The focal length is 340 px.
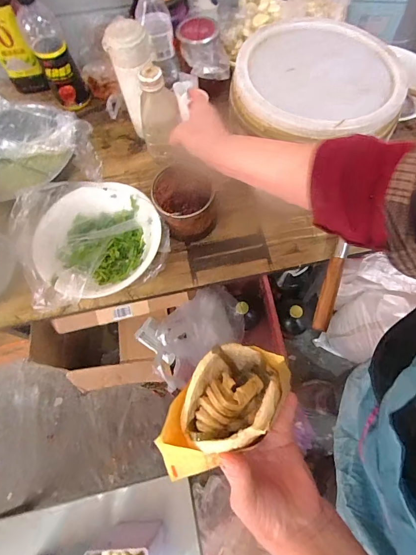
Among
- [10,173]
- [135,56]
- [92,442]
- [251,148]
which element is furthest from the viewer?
[92,442]

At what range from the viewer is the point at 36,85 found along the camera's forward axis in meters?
0.71

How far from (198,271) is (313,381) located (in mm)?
726

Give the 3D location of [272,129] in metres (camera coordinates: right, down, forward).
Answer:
(0.082, -0.187, 0.414)

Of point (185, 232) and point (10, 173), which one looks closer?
point (185, 232)

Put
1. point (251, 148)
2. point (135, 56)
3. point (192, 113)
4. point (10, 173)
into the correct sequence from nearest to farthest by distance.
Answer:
1. point (251, 148)
2. point (192, 113)
3. point (135, 56)
4. point (10, 173)

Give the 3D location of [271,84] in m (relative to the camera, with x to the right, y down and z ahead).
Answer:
(0.083, -0.252, 0.425)

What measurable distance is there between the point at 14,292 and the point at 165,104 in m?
0.40

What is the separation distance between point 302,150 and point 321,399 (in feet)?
2.97

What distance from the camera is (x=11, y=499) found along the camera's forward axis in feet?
3.56

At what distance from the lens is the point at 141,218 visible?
0.56 metres

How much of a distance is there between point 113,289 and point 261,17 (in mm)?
590

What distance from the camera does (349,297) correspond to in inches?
42.49

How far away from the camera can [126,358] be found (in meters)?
1.06

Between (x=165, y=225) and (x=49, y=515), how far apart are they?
533 millimetres

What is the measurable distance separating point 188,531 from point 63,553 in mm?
203

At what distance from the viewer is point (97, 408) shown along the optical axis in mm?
1165

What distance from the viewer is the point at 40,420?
1.16 m

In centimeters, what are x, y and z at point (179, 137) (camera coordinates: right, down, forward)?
(-3.6, -18.3, 43.0)

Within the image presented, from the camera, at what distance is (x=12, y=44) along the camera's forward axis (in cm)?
63.9

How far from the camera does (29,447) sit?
1134 mm

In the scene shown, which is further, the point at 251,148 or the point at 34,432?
the point at 34,432
